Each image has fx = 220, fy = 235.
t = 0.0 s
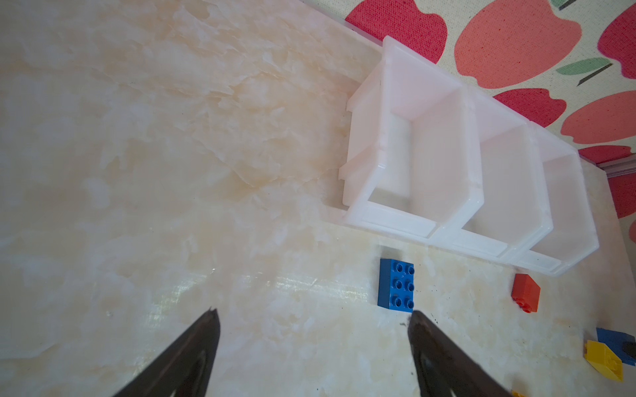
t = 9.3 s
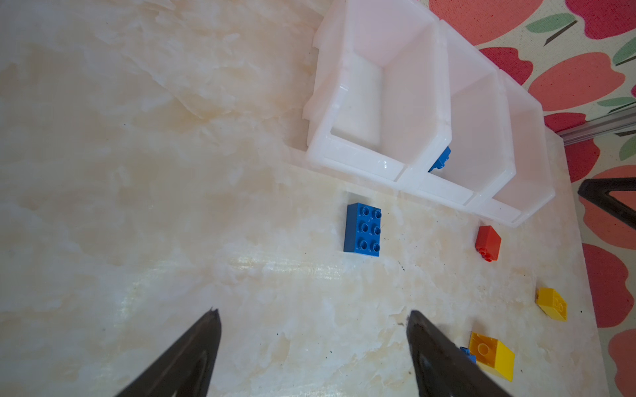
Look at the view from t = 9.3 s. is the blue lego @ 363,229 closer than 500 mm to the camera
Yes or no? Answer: yes
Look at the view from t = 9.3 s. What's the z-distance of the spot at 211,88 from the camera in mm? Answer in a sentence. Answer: From where the picture was taken, the spot at 211,88 is about 203 mm away.
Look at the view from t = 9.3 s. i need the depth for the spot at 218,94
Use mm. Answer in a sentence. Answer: Relative to the camera, the spot at 218,94 sits at a depth of 205 mm.
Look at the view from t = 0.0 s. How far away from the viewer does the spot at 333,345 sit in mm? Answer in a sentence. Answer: From the look of it, the spot at 333,345 is 218 mm from the camera.
